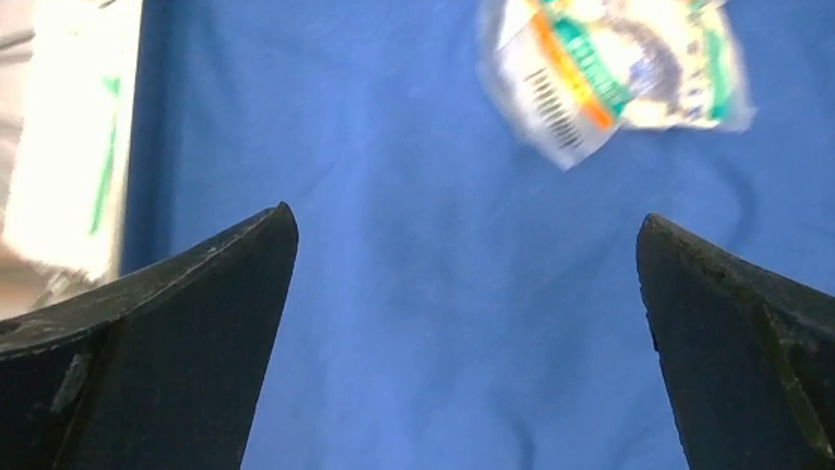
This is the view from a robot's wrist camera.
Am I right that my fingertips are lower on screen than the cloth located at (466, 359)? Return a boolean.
false
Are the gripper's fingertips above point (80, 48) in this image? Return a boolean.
false
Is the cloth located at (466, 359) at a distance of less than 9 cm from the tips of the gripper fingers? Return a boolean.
false
